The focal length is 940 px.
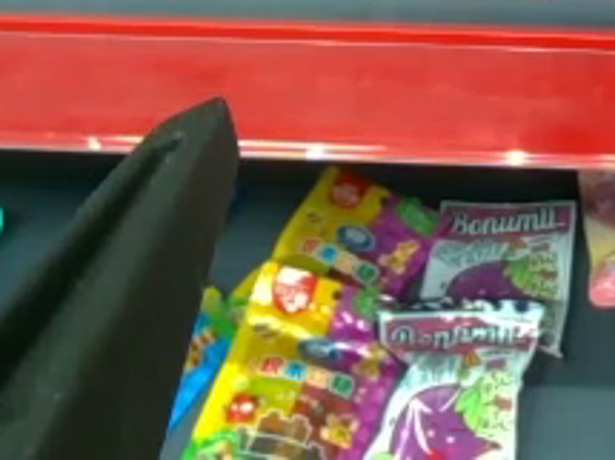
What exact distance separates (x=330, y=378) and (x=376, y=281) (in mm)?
80

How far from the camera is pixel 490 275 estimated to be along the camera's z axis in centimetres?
66.8

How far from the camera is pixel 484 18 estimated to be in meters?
0.26

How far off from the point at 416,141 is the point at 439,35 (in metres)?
0.03

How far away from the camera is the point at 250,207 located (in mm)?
758

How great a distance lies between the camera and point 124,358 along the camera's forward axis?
9.6 centimetres

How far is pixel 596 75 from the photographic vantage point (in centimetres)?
25.0

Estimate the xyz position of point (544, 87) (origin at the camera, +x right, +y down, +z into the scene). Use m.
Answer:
(0.066, -0.040, 0.254)

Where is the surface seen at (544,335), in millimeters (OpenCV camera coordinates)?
(162, 74, 629)

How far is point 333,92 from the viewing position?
272 mm

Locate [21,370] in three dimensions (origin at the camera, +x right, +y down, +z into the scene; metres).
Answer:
(-0.024, 0.012, 0.090)

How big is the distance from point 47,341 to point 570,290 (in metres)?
0.60

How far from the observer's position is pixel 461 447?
0.59 meters

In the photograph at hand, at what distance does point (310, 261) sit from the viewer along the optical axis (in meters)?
0.70

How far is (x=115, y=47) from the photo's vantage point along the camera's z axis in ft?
0.94

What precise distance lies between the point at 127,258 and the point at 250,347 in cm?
58.0
